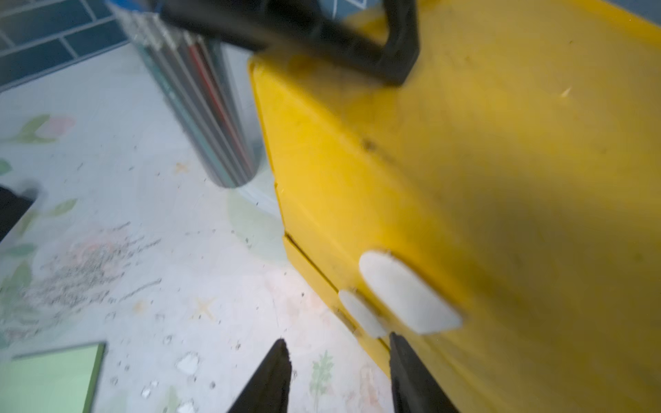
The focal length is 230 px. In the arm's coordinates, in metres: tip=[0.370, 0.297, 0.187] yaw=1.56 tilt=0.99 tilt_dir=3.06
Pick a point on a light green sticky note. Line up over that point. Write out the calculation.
Light green sticky note: pixel (60, 392)
Going straight down, the gripper lands at: (321, 355)
Offset right in the image ≈ -0.234 m
Offset up in the image ≈ -0.029 m
Image right, in the arm's axes = (cos(yaw), sin(yaw)) = (cos(1.56), sin(1.56)) = (0.011, 1.000)
Image up, in the arm's axes = (-sin(yaw), cos(yaw)) = (-1.000, 0.011)
Move = offset right × image right + offset up × image up = -0.234 × (0.011, 1.000) + (-0.029) × (-1.000, 0.011) = (0.026, -0.234) m
Goal = tip + move = (0.370, 0.297) + (0.026, -0.234) = (0.396, 0.063) m
Length of the move = √(0.026² + (-0.234)²) = 0.235 m
Lined up to begin with (within 0.02 m)? 0.235 ≥ 0.02, so no
